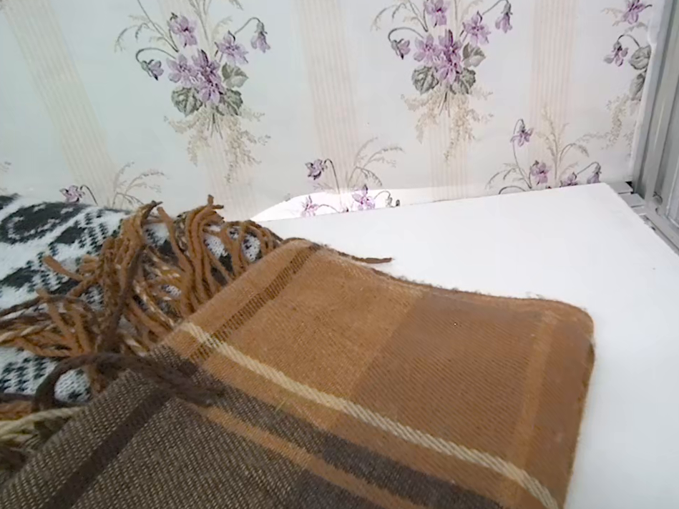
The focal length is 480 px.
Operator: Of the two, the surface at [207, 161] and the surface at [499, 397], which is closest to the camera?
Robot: the surface at [499, 397]
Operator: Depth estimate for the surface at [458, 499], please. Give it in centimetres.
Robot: 19.7 centimetres
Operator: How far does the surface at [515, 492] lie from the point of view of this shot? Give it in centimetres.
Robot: 19.5 centimetres
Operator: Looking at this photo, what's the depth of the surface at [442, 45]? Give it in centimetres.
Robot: 44.5 centimetres
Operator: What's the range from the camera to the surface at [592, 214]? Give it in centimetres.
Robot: 42.1 centimetres
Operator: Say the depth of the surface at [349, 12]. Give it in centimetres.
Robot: 43.7 centimetres
